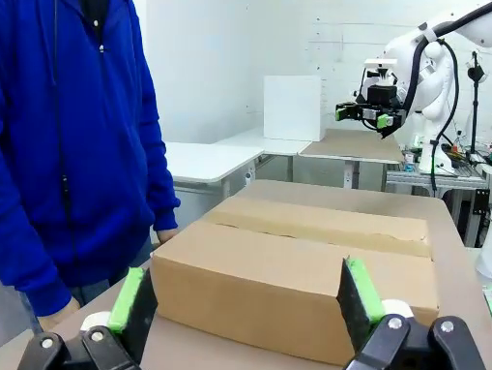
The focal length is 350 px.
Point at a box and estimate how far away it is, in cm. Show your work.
Location: (295, 103)
Endpoints: (264, 108), (326, 108)
Size in pixels = 326 − 264 = 62 px
Physical size ≈ 42.4 cm
Depth = focal length × physical size ÷ size in pixels = 350 × 42.4 ÷ 62 = 239.4 cm
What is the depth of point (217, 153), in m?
1.542
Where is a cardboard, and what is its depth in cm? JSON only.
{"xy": [396, 235], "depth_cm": 45.6}
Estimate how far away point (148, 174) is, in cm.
71.5
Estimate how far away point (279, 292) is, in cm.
35.9
